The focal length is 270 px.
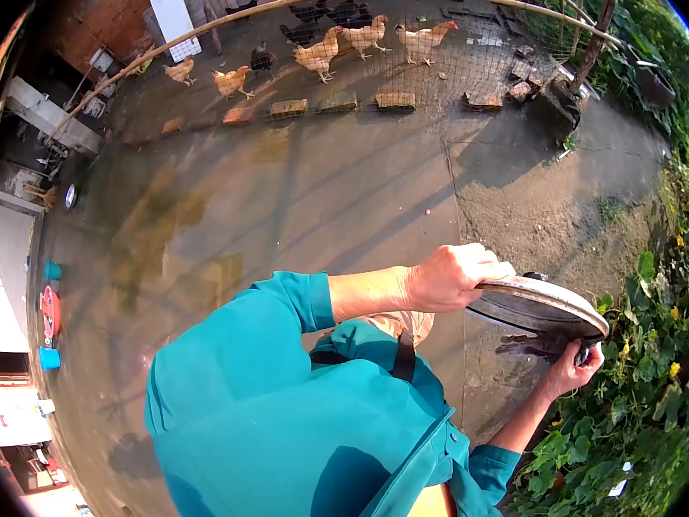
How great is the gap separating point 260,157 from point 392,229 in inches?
35.73

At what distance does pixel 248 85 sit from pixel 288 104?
1.748ft

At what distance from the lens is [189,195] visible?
1541 millimetres

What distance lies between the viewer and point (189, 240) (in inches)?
58.33

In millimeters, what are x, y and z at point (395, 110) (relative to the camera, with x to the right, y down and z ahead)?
(292, -856, 1350)

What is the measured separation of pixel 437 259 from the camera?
286 mm

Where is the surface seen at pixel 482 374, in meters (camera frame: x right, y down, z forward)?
(0.664, 0.561, 1.067)

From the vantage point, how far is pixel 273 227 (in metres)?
1.395

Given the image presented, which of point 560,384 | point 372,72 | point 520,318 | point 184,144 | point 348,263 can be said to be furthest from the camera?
point 184,144

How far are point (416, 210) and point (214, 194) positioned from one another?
48.26 inches

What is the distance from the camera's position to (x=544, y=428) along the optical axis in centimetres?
89.2

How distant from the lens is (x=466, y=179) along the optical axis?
4.024 ft

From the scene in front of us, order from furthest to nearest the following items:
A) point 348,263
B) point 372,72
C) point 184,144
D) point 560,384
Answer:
point 184,144 → point 372,72 → point 348,263 → point 560,384

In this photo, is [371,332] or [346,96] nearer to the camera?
[371,332]

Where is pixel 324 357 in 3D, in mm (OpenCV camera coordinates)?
(-34, 167, 427)

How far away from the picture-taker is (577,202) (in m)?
1.075

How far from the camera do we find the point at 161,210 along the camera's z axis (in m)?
1.588

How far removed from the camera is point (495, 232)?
1.152 m

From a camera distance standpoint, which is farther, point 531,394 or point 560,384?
point 531,394

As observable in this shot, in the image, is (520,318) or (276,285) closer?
(276,285)

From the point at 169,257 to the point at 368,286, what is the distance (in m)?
1.677

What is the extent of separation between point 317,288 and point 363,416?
16.8cm

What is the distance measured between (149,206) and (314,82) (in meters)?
1.510
